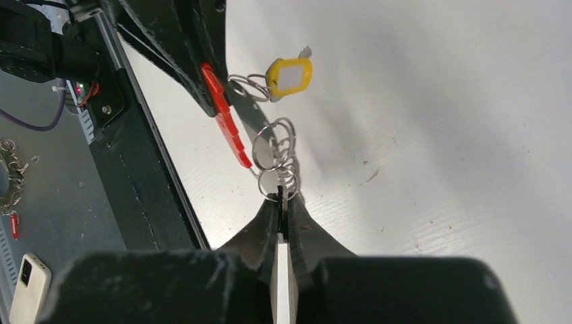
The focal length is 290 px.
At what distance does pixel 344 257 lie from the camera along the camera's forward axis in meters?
0.033

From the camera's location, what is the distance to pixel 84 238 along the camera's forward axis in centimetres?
50.2

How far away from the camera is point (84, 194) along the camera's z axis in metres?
0.497

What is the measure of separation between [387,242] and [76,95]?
20.98 inches

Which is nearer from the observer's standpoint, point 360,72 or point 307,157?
point 360,72

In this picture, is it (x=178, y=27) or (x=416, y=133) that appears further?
(x=416, y=133)

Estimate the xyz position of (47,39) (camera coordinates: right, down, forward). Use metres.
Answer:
(-0.332, -0.174, 0.401)

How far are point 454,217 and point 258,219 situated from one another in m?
0.240

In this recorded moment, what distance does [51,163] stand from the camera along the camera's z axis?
20.99 inches

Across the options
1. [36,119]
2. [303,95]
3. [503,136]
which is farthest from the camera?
[36,119]

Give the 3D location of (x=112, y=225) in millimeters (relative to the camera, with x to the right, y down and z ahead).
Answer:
(-282, 99, 470)

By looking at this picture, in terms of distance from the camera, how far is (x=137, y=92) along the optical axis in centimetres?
43.9

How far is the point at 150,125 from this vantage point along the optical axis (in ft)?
1.425

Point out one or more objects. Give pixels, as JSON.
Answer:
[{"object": "red band", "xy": [226, 125]}, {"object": "tag", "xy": [291, 75]}, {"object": "key", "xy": [280, 194]}]

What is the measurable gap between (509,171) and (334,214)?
0.165 metres

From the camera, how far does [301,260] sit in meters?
0.070

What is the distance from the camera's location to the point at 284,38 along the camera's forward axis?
336mm

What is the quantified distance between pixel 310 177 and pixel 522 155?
19.6cm
